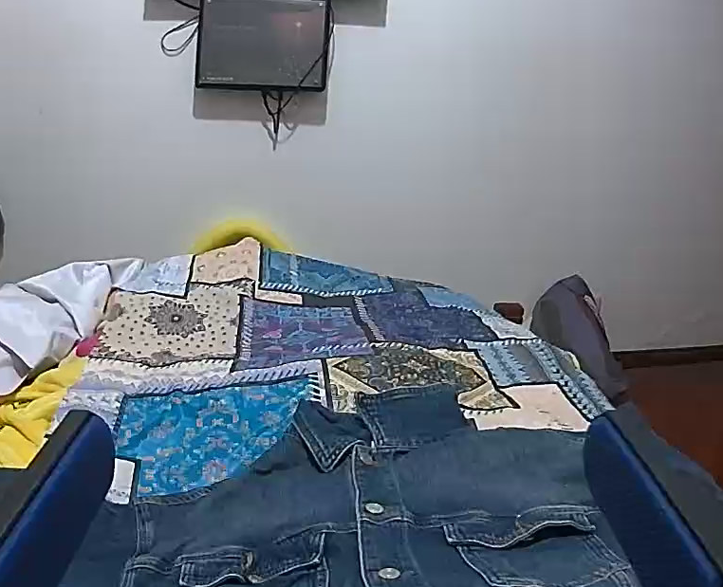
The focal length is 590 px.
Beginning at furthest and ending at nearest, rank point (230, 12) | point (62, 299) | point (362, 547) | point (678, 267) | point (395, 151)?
1. point (678, 267)
2. point (395, 151)
3. point (230, 12)
4. point (62, 299)
5. point (362, 547)

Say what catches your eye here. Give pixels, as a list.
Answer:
- patchwork quilt (289,335)

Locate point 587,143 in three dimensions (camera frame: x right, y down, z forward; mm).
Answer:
(805, -520, 1907)

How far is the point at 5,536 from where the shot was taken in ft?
0.24

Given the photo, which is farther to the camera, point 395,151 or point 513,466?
point 395,151

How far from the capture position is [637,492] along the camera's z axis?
0.297ft

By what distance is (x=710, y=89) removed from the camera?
1895mm

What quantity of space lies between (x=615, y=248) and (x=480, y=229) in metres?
0.56

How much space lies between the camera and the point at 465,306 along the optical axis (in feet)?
3.56

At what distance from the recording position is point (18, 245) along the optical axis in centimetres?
177.8

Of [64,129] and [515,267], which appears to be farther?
[515,267]

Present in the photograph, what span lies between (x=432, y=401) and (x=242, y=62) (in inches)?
52.80

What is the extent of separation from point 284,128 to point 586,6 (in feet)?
3.76

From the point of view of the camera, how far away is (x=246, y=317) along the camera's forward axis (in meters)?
0.99

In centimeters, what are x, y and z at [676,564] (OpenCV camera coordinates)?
(5.1, 4.5, 7.7)

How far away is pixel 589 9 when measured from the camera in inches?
69.26

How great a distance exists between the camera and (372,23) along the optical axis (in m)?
1.71

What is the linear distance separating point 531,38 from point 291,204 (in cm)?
98.8
